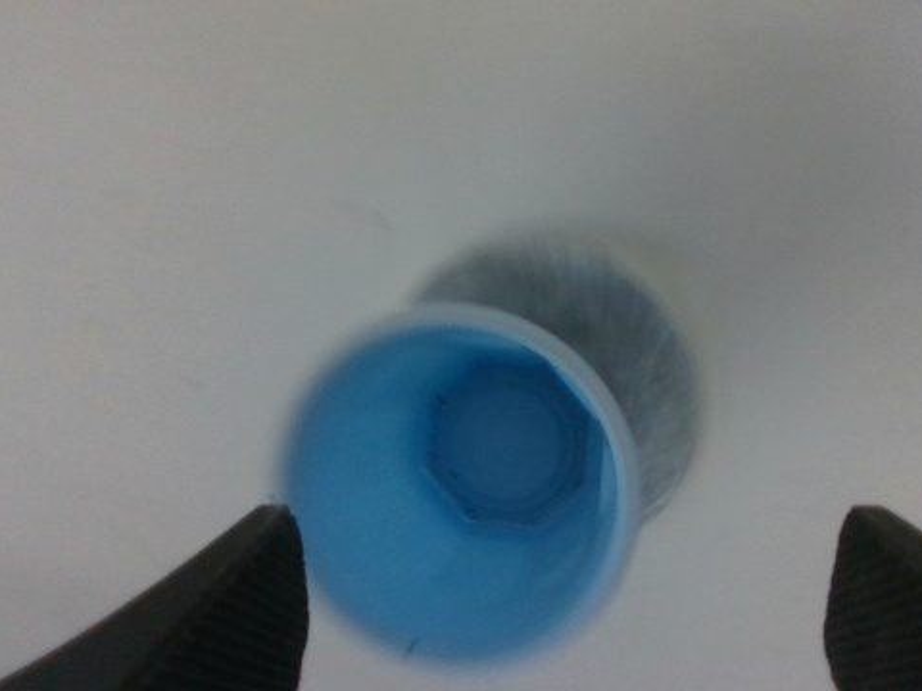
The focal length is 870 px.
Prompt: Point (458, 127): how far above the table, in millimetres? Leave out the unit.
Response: 0

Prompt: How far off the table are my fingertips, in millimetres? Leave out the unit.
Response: 124

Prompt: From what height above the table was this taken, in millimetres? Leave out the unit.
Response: 241

